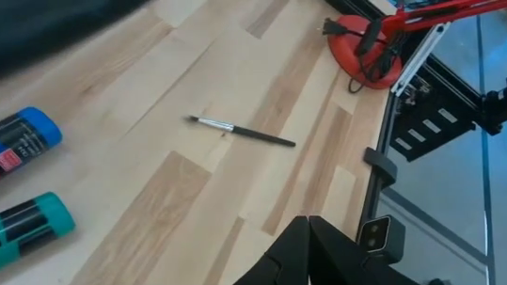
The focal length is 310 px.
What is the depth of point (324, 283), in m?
0.081
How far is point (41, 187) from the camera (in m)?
0.241
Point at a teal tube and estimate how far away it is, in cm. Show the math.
Location: (35, 222)
Opposite edges: (8, 209), (29, 251)
Span in the image = sqrt((29 - 8)^2 + (251 - 209)^2) = 47 px
Real span ≈ 3.1 cm
Depth = focal length * real span / span in the image = 310 * 3.1 / 47 = 20.4 cm
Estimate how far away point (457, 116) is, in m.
0.654
